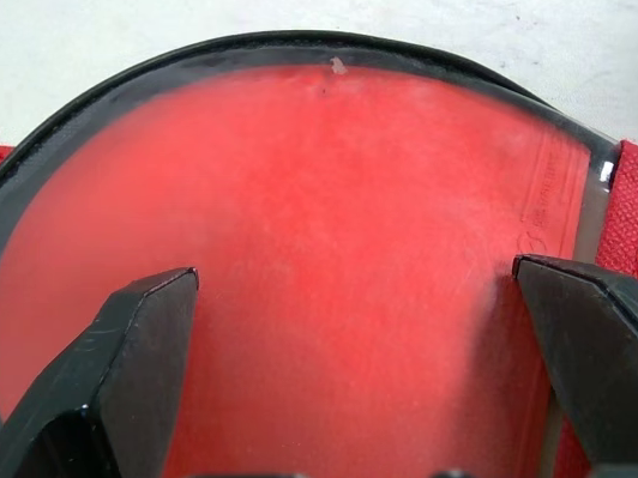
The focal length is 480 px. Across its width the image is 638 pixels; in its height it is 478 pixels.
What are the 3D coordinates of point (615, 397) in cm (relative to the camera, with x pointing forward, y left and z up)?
(7.2, -4.5, -2.4)

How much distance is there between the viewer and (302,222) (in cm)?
11.7

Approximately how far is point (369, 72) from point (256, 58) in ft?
0.12

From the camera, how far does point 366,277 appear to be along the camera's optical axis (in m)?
0.11

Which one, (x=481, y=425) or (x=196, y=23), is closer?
(x=481, y=425)

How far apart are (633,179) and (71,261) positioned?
13.9 centimetres

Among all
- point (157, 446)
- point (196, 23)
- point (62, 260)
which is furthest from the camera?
point (196, 23)

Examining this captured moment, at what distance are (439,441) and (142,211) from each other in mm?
87

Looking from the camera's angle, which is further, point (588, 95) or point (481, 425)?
point (588, 95)

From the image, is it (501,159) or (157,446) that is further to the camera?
(501,159)

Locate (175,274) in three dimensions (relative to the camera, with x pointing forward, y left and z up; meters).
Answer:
(0.095, 0.029, -0.007)

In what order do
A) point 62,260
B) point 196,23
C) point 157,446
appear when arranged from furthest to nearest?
point 196,23
point 62,260
point 157,446

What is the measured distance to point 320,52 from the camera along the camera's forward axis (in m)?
0.14

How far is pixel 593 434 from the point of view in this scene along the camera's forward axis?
0.08m

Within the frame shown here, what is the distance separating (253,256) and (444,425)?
5.5cm

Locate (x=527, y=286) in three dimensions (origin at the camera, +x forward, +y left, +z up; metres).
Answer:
(0.100, -0.044, -0.010)

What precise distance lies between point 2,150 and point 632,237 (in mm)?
175

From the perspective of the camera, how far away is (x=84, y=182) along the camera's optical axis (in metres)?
0.12

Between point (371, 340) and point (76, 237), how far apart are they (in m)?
0.08

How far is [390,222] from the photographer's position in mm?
116

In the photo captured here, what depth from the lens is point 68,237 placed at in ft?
0.38

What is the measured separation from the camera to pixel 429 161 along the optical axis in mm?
124

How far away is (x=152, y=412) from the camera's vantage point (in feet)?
0.24
